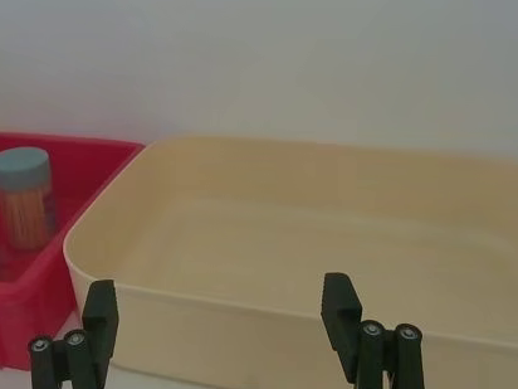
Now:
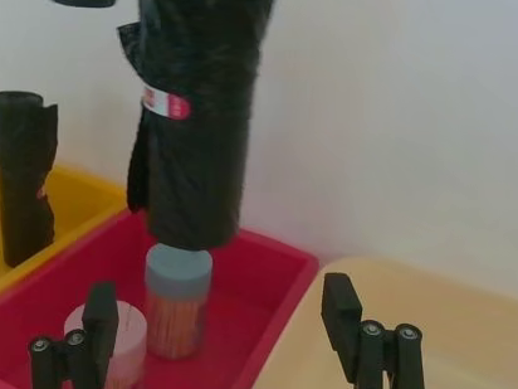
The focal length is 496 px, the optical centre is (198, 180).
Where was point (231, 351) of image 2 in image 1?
hidden
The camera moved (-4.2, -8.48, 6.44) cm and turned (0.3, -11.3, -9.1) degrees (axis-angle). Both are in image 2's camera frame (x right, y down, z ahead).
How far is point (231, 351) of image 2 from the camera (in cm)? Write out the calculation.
Same point in image 1: hidden, so can't triangulate
Depth by eye ≈ 40.7 cm
